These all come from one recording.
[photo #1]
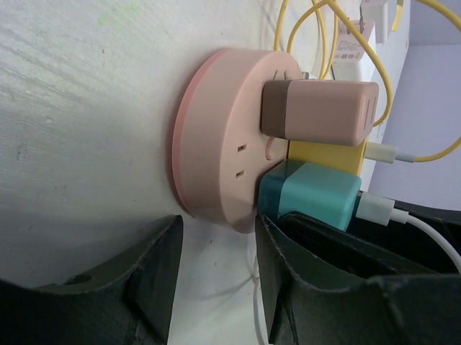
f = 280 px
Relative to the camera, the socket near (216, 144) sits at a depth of 4.4 in.
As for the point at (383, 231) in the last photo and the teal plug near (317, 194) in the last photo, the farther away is the point at (383, 231) in the last photo.
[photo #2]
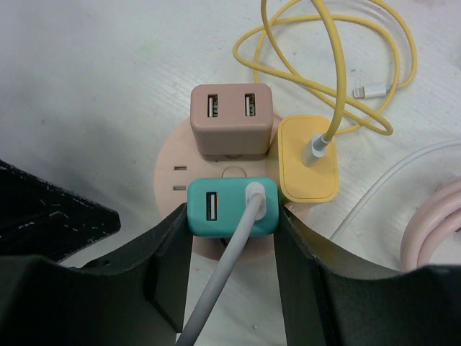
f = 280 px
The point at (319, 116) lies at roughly 5.1 in from the camera.
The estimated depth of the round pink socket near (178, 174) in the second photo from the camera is 6.9 in.
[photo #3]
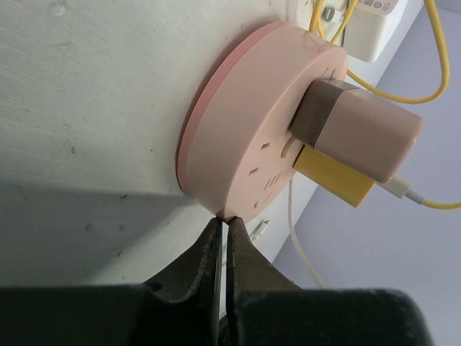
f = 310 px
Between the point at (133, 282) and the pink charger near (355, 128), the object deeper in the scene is the point at (133, 282).
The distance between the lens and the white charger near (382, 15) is 7.9 in.
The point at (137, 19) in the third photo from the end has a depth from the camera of 4.2 in.
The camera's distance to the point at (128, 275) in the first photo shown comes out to 3.0 in.
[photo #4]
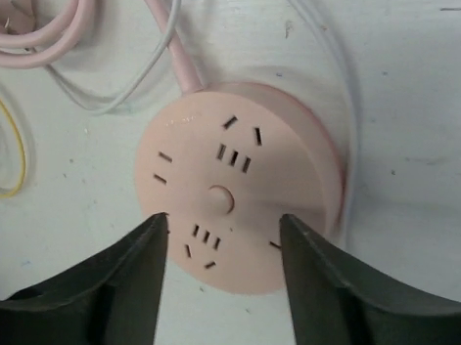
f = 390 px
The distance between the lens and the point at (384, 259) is 7.1 in.
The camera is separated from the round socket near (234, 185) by 6.8 in.
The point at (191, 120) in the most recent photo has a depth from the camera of 6.8 in.
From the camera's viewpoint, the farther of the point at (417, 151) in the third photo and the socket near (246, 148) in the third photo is the point at (417, 151) in the third photo.
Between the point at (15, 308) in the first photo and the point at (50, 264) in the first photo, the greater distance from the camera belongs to the point at (50, 264) in the first photo.
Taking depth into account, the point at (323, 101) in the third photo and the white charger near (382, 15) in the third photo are 5.2 in apart.
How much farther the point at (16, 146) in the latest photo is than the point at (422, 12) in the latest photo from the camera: 5.5 in.
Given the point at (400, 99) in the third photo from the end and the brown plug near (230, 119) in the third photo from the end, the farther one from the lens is the point at (400, 99) in the third photo from the end.
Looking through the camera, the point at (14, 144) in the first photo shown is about 3.3 in away.
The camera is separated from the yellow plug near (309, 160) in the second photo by 4.9 in.
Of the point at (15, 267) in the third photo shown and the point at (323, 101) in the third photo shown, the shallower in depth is the point at (15, 267) in the third photo shown.
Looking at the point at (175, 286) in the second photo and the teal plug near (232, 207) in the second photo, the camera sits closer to the point at (175, 286) in the second photo.
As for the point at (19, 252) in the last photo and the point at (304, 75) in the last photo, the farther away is the point at (19, 252) in the last photo.
